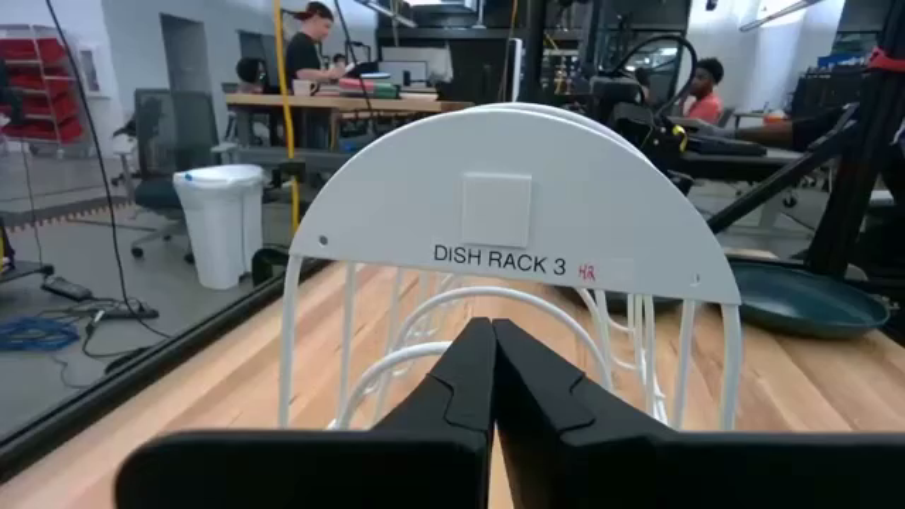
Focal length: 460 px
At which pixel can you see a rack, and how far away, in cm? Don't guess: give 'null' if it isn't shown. (494,225), 14.2 centimeters
